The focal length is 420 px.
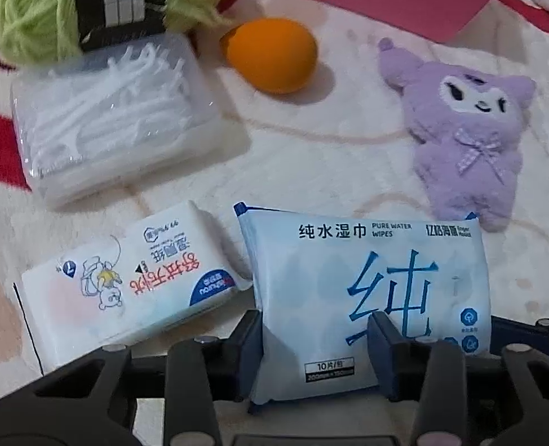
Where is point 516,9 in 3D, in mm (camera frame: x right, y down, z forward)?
(227, -207, 317)

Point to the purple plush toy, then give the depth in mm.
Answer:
[469, 129], 206 mm

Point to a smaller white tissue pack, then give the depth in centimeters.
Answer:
(128, 281), 14.9 centimeters

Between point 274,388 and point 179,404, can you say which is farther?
point 274,388

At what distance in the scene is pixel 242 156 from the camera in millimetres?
203

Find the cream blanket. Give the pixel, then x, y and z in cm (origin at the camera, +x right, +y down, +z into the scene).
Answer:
(320, 146), at (2.4, -4.0, 21.6)

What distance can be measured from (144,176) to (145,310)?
68mm

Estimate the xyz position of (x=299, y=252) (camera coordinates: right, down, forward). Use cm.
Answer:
(0.9, 1.1, 15.4)

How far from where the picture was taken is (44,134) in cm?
15.7

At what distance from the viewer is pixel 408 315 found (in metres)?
0.156

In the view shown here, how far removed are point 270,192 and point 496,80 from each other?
157mm

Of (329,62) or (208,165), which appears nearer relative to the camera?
(208,165)

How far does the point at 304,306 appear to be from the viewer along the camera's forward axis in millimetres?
150

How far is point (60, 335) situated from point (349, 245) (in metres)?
0.115

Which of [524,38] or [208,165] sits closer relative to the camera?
[208,165]

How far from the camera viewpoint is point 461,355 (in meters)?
0.087

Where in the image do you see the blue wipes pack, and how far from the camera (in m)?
[365,298], 0.154 m

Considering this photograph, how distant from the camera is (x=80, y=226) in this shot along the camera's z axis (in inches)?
6.71

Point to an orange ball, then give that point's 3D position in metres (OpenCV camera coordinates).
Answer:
[275, 56], at (-0.001, -0.083, 0.199)

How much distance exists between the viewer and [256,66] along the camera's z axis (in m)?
0.203

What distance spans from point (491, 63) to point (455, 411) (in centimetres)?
29.5

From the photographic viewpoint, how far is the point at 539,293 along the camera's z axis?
0.697ft
